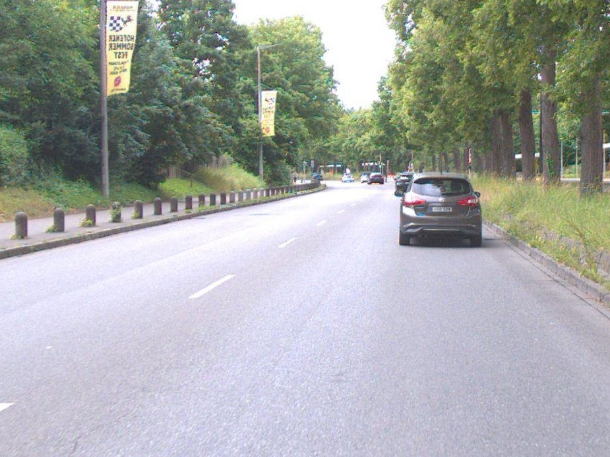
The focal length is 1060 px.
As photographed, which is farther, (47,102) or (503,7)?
(47,102)

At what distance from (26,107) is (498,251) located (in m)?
24.4

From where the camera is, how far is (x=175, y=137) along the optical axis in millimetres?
51599

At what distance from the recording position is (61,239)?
24253mm

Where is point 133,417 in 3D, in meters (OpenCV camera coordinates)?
(-1.05, 1.11, 6.83)

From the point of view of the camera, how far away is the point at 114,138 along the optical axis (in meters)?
44.0

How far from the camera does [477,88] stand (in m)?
43.6

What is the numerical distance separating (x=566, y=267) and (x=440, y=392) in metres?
8.96

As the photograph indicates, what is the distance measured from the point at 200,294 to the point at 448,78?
128 ft

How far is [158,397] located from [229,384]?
0.64 m

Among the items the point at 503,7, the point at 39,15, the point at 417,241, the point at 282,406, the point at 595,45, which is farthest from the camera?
the point at 39,15

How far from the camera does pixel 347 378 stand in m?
7.99

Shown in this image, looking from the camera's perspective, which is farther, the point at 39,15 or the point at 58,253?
the point at 39,15

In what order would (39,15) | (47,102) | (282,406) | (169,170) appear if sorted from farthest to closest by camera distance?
(169,170) → (47,102) → (39,15) → (282,406)

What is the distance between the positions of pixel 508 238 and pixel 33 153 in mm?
21060

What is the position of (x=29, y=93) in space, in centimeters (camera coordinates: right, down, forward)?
(-1015, -479, 4084)

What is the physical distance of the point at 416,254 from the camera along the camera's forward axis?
64.9ft

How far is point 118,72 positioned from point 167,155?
11027mm

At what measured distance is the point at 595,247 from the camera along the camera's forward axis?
14.2 m

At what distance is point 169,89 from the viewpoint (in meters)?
46.7

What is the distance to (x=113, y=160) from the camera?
147ft

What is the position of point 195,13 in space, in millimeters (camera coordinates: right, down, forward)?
(-6538, -12354, 64734)

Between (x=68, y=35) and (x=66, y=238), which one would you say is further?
(x=68, y=35)
